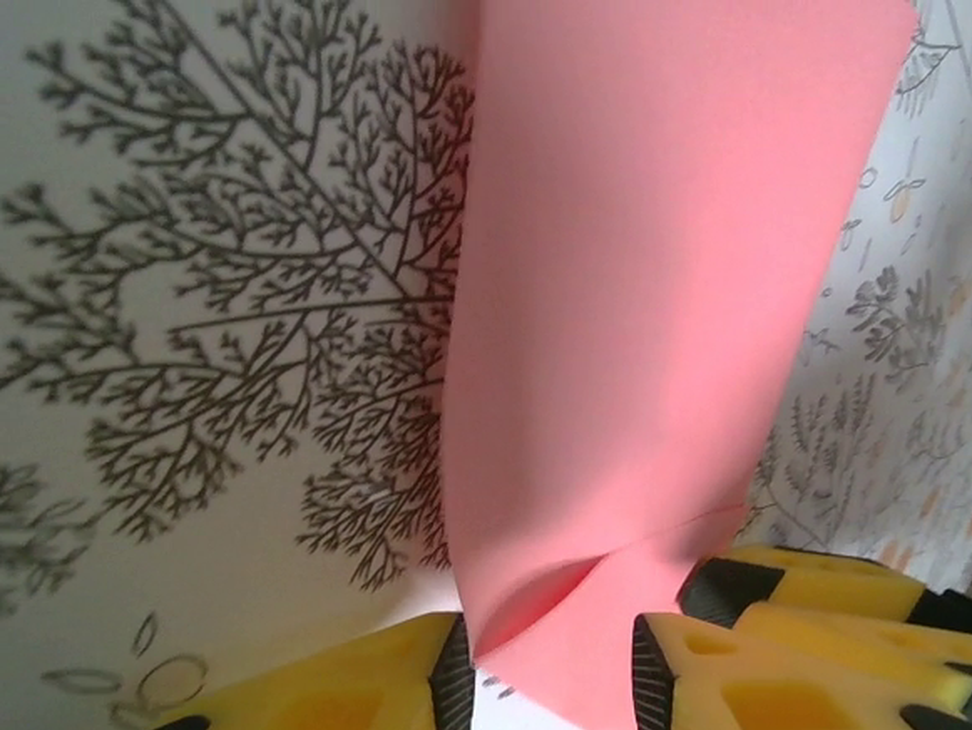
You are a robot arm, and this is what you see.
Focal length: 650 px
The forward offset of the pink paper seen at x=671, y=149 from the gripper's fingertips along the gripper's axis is 3.3cm.
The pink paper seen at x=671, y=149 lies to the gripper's right.
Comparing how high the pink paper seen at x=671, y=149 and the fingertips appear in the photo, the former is higher.
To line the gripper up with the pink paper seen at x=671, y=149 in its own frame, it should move 1.7cm right and 6.4cm up.
